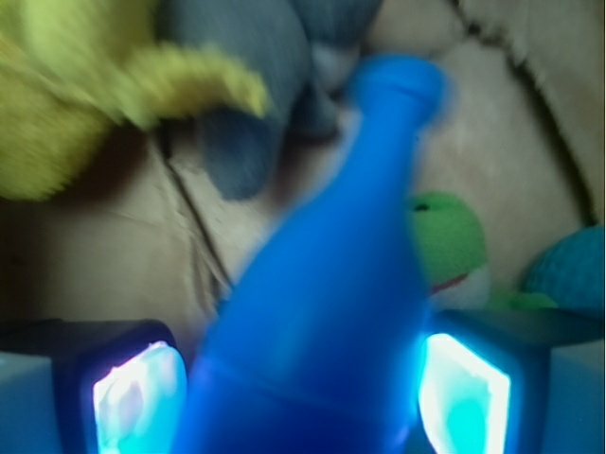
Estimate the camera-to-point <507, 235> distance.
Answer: 3.4in.
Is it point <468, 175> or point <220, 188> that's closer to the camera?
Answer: Point <220, 188>.
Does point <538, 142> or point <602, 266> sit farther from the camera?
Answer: Point <538, 142>.
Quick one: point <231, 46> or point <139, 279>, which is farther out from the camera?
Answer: Point <139, 279>.
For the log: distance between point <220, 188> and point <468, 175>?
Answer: 2.8in.
